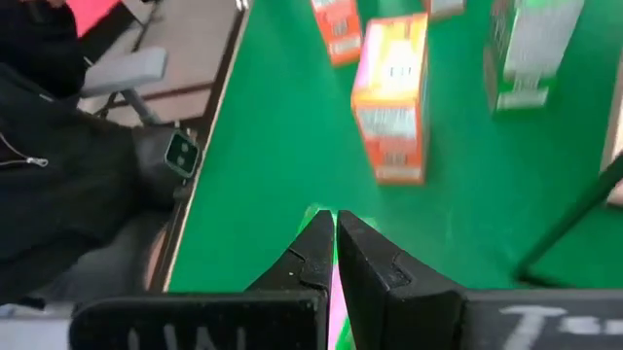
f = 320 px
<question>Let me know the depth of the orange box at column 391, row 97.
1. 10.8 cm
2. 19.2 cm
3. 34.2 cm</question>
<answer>2</answer>
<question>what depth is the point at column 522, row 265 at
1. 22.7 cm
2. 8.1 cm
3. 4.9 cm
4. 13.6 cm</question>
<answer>1</answer>
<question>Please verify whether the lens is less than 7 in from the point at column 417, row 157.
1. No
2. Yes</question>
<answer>1</answer>
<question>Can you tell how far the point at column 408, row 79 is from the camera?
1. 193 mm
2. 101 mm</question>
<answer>1</answer>
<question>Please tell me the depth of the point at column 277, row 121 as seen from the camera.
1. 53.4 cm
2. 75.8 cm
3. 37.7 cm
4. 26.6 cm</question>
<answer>3</answer>
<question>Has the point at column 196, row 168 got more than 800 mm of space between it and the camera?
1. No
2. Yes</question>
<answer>1</answer>
